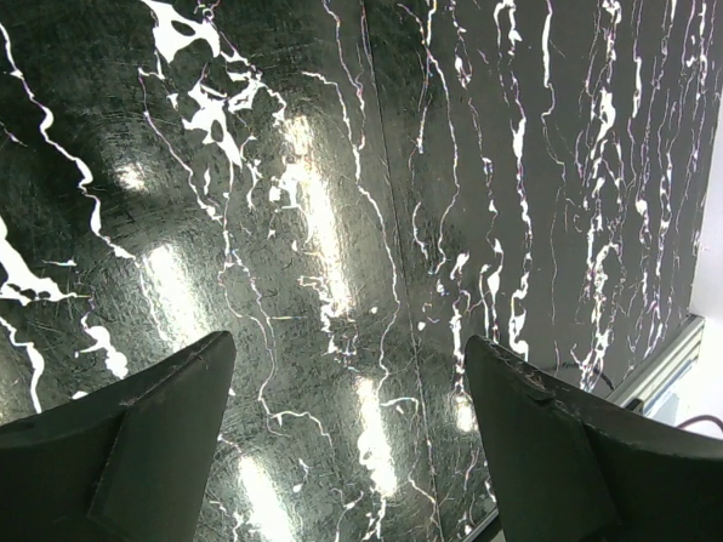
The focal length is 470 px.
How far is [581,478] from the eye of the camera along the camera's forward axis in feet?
0.241

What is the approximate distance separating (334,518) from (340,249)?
0.197 meters

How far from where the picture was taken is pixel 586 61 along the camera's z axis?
378 millimetres

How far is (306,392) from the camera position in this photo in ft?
0.939

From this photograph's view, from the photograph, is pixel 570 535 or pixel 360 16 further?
pixel 360 16

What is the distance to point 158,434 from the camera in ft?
0.295

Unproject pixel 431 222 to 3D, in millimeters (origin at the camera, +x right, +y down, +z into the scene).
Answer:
(46, -32, 316)

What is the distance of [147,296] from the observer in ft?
0.703

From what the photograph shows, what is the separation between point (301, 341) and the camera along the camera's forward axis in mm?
275

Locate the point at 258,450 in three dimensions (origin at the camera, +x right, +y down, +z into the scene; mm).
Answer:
(-61, 106, 275)

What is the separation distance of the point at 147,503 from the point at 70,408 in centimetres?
2.3

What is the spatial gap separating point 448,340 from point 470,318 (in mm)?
26

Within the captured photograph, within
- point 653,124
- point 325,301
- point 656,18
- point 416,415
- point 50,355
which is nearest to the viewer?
point 50,355

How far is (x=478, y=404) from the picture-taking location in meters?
0.132

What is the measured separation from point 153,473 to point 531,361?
0.413m

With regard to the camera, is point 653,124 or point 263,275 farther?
point 653,124

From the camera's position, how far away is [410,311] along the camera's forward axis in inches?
12.78

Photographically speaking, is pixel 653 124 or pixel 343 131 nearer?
pixel 343 131

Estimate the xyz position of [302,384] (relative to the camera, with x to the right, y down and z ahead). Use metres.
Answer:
(-0.035, 0.069, 0.283)

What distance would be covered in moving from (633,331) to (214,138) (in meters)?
0.558

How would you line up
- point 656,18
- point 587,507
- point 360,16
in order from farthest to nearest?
point 656,18 > point 360,16 > point 587,507

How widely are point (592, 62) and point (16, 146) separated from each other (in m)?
0.397

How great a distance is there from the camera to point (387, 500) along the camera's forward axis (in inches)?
14.31
